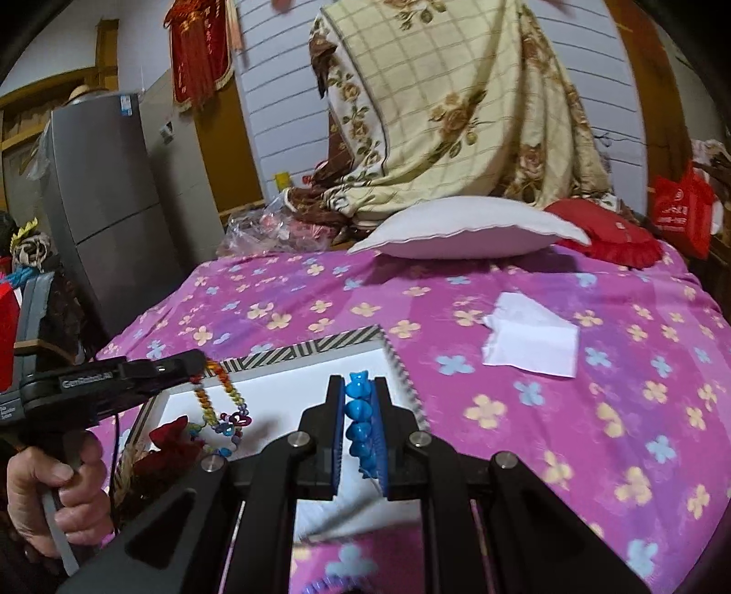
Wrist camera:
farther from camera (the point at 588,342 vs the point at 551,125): the point at 551,125
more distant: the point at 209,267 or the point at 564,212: the point at 209,267
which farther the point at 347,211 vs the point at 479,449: the point at 347,211
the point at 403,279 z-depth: 50.5 cm
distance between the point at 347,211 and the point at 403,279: 41.9 cm
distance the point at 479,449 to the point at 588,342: 22.0 cm
